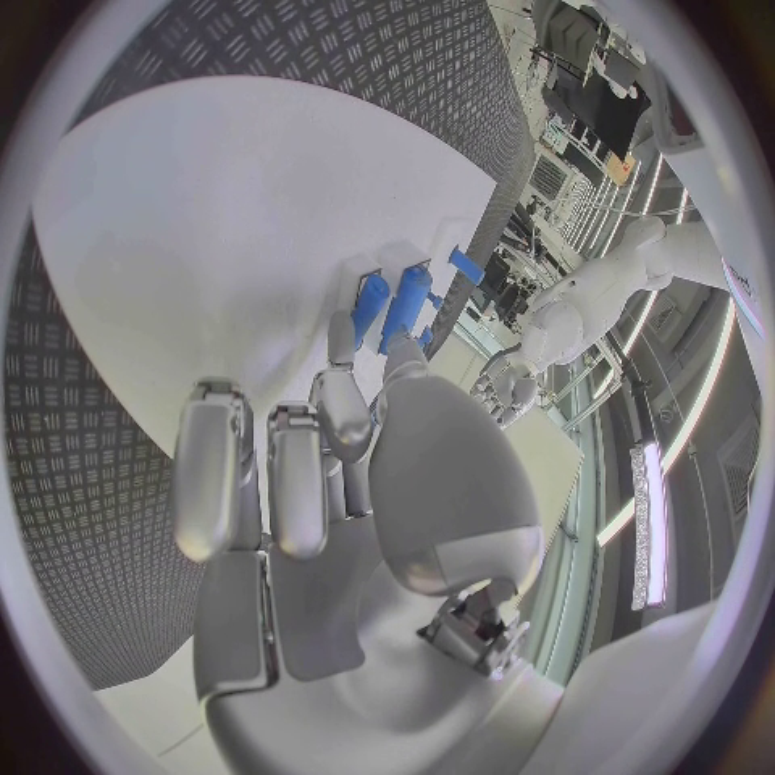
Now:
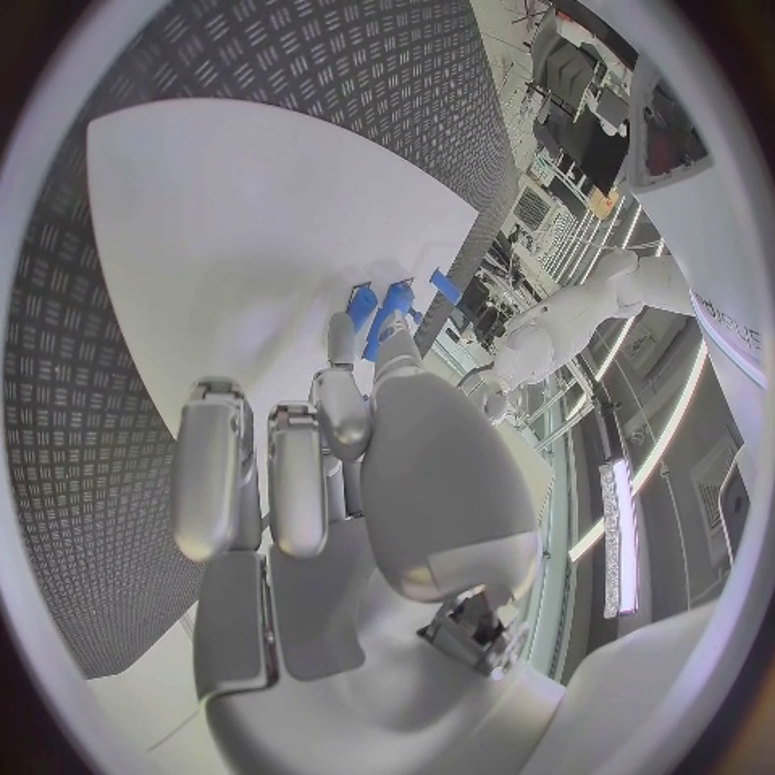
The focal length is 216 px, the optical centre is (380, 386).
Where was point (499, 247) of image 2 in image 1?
[518, 220]
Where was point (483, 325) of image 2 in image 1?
[505, 302]
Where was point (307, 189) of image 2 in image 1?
[296, 168]
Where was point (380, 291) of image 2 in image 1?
[392, 278]
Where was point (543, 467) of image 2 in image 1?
[570, 448]
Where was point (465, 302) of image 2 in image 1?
[486, 280]
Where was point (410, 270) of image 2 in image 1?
[427, 251]
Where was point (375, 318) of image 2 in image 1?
[390, 308]
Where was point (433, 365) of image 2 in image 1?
[454, 350]
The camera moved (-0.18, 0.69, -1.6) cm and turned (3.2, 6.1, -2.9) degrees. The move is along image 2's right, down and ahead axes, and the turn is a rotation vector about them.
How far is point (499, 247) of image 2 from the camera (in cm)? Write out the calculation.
In image 1: (518, 220)
Lens distortion: too large to triangulate
Estimated depth ≈ 66.2 cm
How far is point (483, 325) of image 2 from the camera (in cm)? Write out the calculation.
In image 1: (505, 302)
Lens distortion: too large to triangulate
Estimated depth ≈ 174.6 cm
